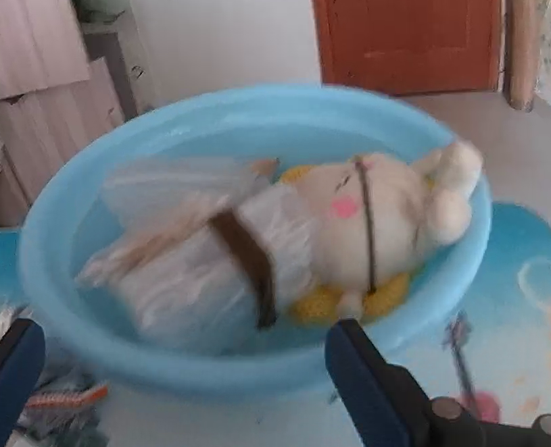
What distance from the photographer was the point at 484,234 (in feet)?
0.537

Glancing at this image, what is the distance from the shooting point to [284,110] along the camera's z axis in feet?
1.027

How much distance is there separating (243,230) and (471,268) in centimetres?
9.1

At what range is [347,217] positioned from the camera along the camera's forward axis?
184 millimetres

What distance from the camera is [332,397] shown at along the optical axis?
214 millimetres

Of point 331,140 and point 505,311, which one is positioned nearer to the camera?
point 505,311

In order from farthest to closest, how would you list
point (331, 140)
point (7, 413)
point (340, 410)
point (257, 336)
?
point (331, 140) > point (340, 410) > point (257, 336) > point (7, 413)

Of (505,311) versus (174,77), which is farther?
(174,77)

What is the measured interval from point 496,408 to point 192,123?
0.946 ft

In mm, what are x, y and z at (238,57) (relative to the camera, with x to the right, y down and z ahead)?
(-127, -660, 1565)

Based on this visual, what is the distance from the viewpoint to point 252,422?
206 millimetres

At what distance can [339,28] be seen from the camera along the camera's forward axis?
1.518 m

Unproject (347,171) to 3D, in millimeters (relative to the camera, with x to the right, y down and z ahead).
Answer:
(36, -25, 202)

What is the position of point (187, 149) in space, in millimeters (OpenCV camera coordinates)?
(-67, -57, 312)

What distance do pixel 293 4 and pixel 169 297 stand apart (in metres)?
1.566

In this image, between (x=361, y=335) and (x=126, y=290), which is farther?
(x=126, y=290)

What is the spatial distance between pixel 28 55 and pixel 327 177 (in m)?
0.897

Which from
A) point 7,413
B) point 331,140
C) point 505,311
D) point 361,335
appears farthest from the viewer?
point 331,140

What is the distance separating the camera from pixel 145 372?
128 mm

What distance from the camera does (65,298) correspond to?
0.538 ft

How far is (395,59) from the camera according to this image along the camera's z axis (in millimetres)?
1613

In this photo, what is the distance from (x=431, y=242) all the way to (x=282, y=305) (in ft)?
0.225

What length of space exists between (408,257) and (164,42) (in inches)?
61.30
